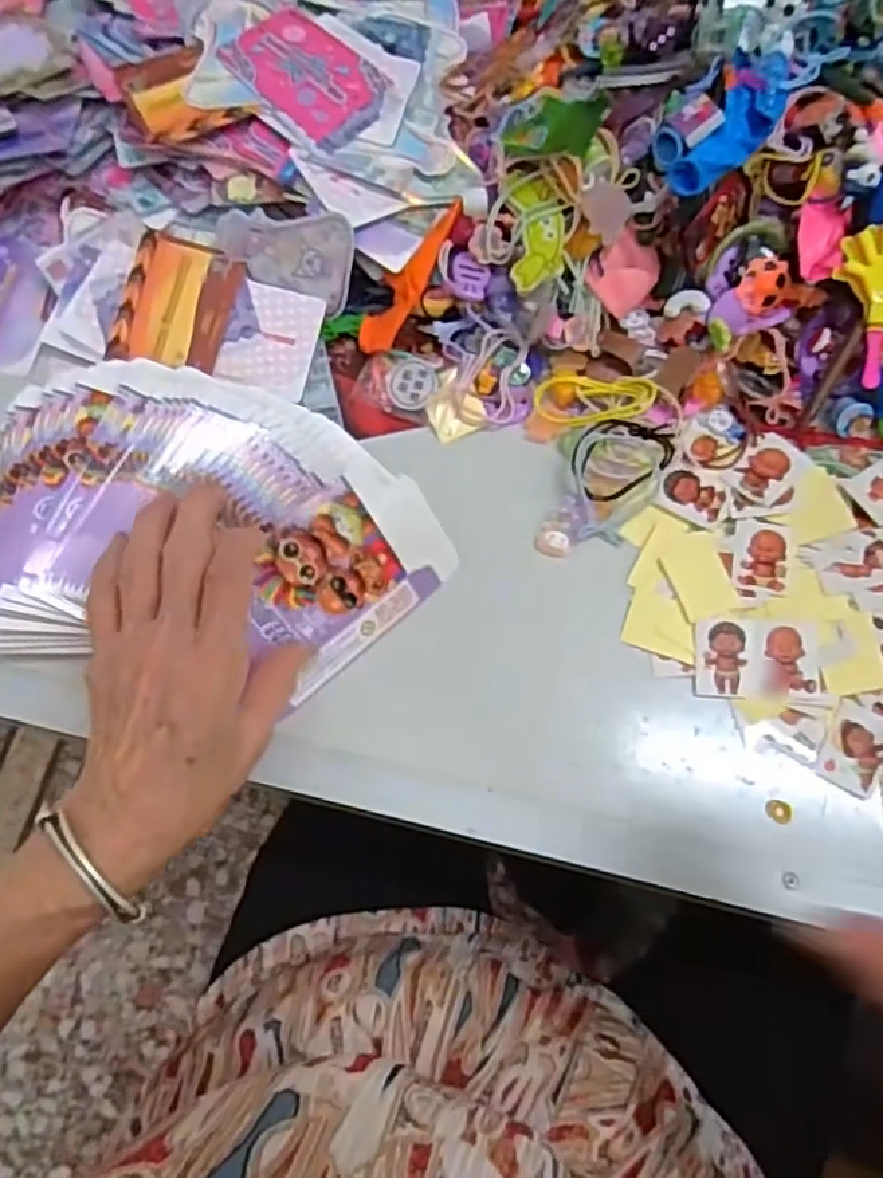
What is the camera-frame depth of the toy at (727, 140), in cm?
42.4
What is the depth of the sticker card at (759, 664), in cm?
40.9
